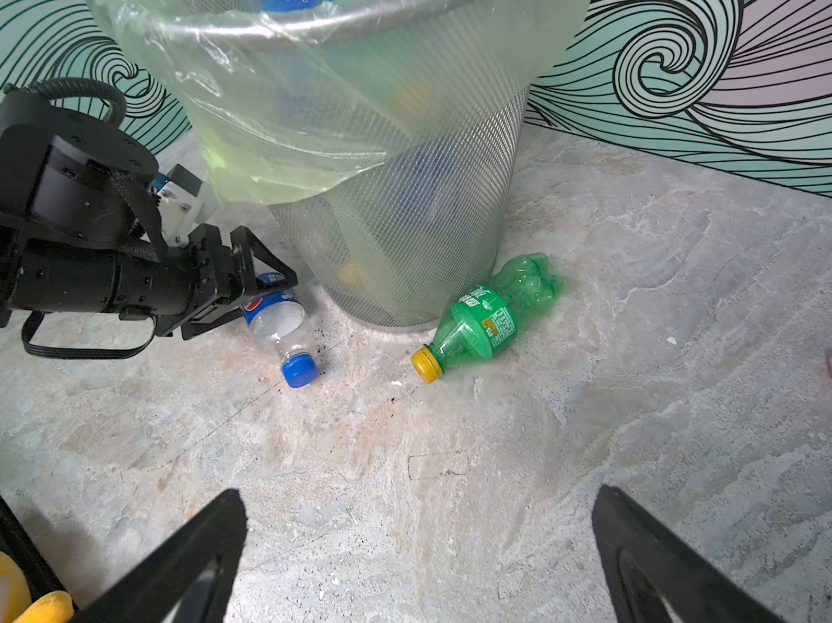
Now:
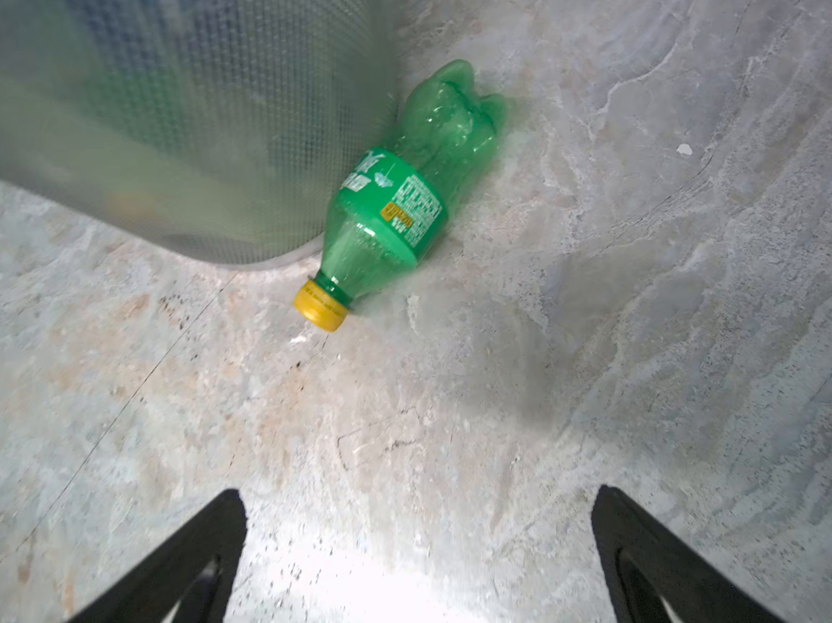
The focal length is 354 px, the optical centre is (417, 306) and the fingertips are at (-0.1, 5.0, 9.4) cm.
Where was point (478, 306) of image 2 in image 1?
[521, 398]
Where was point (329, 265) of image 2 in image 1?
[440, 342]
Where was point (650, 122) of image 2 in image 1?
[652, 317]
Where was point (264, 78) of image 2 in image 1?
[447, 233]
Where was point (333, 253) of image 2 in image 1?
[446, 336]
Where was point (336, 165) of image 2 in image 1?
[457, 287]
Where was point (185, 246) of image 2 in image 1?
[348, 303]
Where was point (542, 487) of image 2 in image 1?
[544, 531]
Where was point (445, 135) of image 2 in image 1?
[524, 288]
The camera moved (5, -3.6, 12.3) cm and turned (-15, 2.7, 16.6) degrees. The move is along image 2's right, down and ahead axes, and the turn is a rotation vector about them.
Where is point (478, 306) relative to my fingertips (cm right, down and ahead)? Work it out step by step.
Match in image 1: (521, 398)
Lens distortion: small, but non-square pixels can throw off triangulation
Depth by eye: about 22.2 cm
Right of the camera = (x - centre x) * depth / focal length = (478 - 417) * 22.2 / 354 = 3.8 cm
Down from the camera = (y - centre y) * depth / focal length = (306 - 306) * 22.2 / 354 = 0.0 cm
From the fingertips = (right, down, depth) - fingertips = (3.8, 0.0, 22.2) - (-0.1, 5.0, 9.4) = (3.9, -5.0, 12.8) cm
Would the fingertips close on that exact spot? no
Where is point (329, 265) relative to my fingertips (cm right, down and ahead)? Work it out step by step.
Match in image 1: (440, 342)
Lens distortion: small
Without the rotation = (440, 342) rotated by (15, -2.7, -16.6) degrees = (419, 244)
Disparity in x = 419 - 329 = 90 px
Pixels from centre = 419 - 417 = 2 px
Depth = (focal length * move right - pixels from centre * move ahead) / disparity = (354 * 5 - 2 * 12.3) / 90 = (1770 - 24.6) / 90 = 1745.4 / 90 = 19.4 cm
Right of the camera = (x - centre x) * depth / focal length = (329 - 417) * 19.4 / 354 = -4.8 cm
Down from the camera = (y - centre y) * depth / focal length = (265 - 306) * 19.4 / 354 = -2.2 cm
From the fingertips = (right, down, depth) - fingertips = (-4.8, -2.2, 19.4) - (-0.1, 5.0, 9.4) = (-4.7, -7.2, 10.0) cm
Would the fingertips close on that exact spot? no
